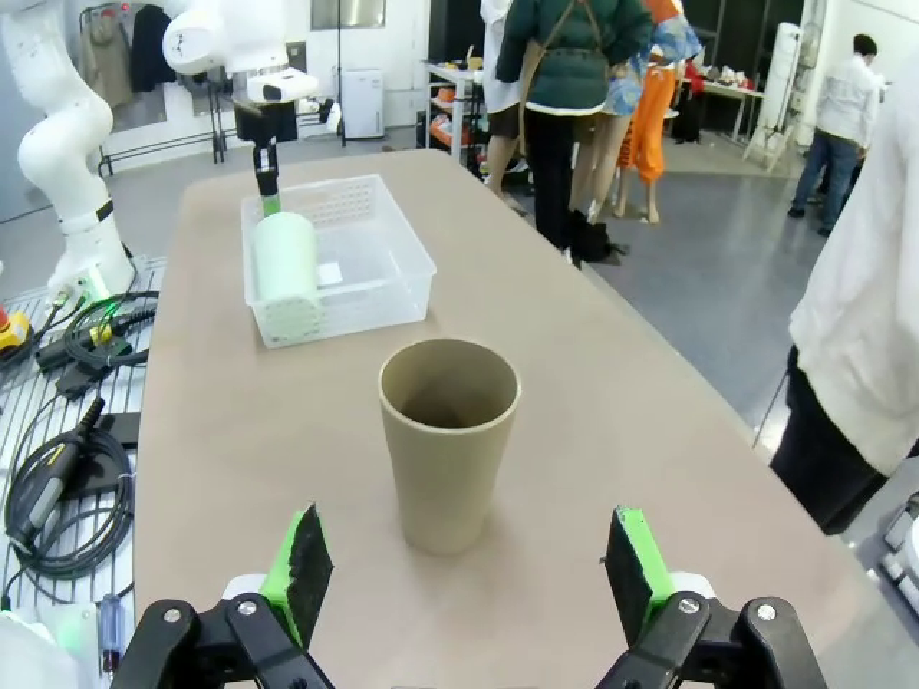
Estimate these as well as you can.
**How wide is the tan cup, so I know how far to open the claw?
A) 7cm
B) 15cm**
A

